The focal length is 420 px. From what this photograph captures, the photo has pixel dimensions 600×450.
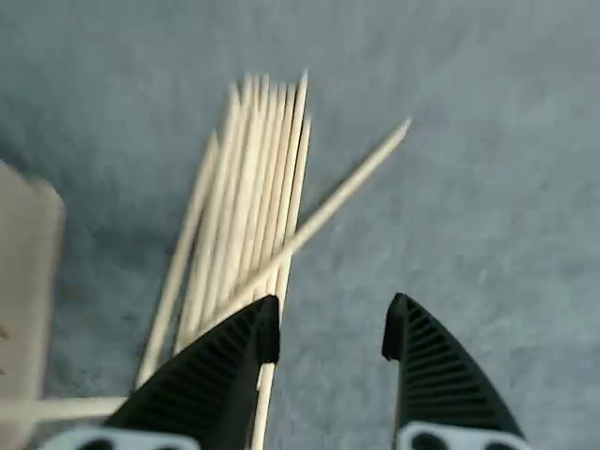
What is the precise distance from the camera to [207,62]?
0.923ft

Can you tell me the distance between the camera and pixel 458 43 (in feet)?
1.02

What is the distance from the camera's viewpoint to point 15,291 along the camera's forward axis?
0.22 m

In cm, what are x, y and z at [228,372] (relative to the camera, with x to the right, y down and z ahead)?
(-1.9, 3.3, 9.4)

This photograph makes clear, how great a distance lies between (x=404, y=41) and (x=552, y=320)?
0.21 m

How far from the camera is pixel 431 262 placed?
256 millimetres

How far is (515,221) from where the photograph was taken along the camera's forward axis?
271 mm

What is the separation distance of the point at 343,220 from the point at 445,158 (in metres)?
0.08

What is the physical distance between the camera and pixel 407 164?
0.27 m

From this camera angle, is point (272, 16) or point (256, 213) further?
point (272, 16)

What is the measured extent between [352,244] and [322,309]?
43 millimetres

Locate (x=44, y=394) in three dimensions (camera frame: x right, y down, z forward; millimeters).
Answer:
(-134, 84, 211)

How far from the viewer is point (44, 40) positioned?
0.894 ft

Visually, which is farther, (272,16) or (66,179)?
(272,16)

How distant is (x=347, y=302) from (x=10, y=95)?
0.786ft

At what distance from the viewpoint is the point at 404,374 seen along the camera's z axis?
9.2cm

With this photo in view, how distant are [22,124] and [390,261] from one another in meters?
0.23

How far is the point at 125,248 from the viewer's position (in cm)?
23.6

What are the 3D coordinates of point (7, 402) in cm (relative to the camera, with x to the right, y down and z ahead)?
(-14.7, 8.5, 20.2)

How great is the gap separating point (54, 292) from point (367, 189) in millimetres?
185
